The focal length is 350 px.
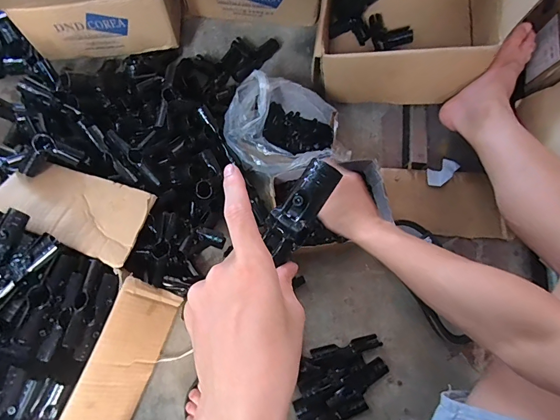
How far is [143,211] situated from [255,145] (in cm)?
22.8

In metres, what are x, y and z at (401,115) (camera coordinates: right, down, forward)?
(0.274, -0.214, 0.818)

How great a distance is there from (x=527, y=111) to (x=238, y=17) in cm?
64.9

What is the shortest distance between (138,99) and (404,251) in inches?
20.96

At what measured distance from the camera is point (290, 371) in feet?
0.729

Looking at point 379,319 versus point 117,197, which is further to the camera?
point 379,319

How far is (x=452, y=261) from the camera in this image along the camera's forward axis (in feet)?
1.436

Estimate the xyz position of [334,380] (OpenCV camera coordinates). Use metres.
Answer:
(0.098, 0.309, 0.653)

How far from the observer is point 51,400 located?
0.502m

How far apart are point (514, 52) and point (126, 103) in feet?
2.415

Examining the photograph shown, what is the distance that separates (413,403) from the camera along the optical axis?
2.147ft

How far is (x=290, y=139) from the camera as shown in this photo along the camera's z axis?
779mm

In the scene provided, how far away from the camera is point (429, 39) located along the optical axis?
2.964 feet

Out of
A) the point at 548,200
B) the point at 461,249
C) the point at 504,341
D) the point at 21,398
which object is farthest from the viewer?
the point at 461,249

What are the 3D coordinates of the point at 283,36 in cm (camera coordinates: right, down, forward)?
(0.7, -42.7, 87.0)

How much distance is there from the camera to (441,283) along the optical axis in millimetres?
436

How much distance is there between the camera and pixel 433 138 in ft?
2.629

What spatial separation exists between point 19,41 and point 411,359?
1089 millimetres

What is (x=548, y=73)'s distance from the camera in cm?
69.9

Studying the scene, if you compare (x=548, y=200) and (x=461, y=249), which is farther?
(x=461, y=249)

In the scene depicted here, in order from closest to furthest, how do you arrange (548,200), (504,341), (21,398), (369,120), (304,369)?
(504,341), (21,398), (548,200), (304,369), (369,120)

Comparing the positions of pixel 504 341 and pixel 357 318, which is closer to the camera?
pixel 504 341

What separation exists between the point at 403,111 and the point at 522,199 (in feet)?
1.079
